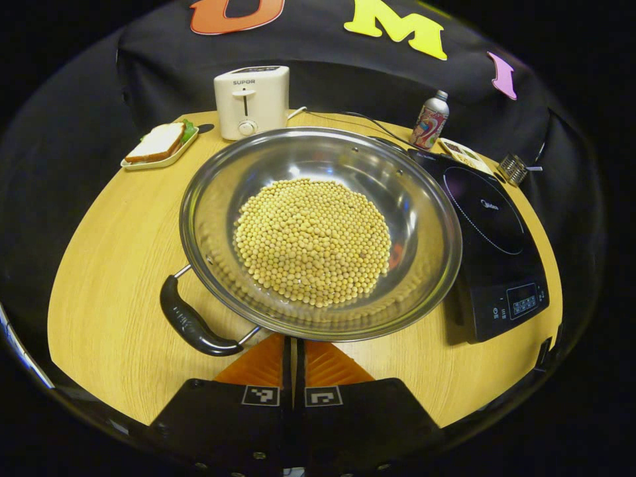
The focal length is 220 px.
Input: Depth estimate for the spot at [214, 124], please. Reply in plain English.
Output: The camera sees the spot at [214, 124] at a depth of 38.5 centimetres.
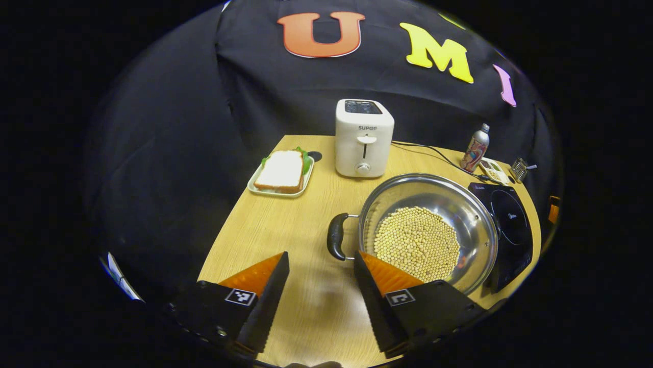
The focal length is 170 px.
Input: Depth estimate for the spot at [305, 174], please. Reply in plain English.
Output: The camera sees the spot at [305, 174] at a depth of 36.8 centimetres.
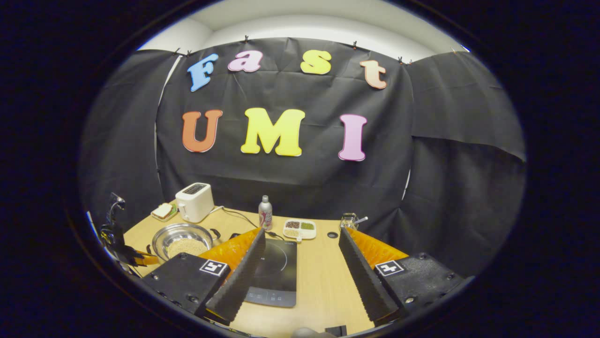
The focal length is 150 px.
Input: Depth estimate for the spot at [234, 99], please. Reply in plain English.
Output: The camera sees the spot at [234, 99] at a depth of 78.7 centimetres.
